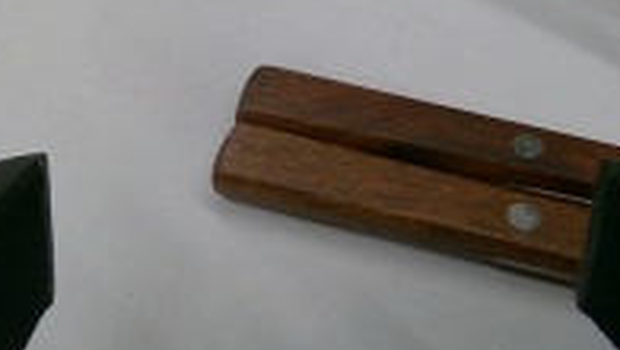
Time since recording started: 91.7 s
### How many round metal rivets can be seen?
Two round metal rivets can be seen.

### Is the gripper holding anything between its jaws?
No, the jaws are open and not gripping anything.

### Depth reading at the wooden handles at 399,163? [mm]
roughly 141 millimetres

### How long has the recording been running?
91.7 seconds

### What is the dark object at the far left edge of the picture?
A gripper finger

